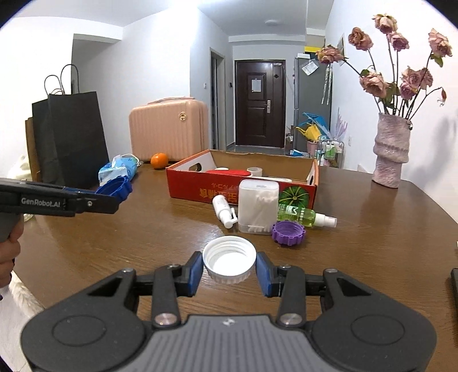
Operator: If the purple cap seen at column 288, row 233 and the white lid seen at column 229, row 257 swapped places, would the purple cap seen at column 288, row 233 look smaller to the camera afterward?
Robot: no
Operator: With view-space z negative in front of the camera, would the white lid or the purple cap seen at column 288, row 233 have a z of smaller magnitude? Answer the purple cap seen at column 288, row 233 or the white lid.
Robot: the white lid
